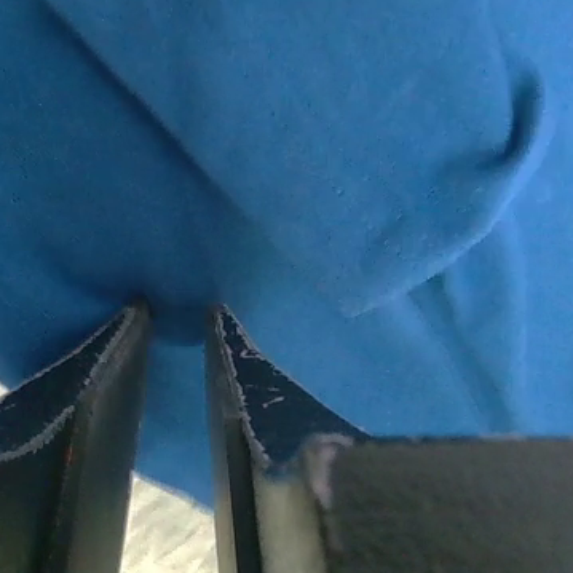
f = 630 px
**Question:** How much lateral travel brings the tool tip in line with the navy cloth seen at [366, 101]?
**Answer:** Right by 4.3 centimeters.

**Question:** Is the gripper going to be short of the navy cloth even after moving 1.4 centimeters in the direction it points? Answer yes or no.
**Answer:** Yes.

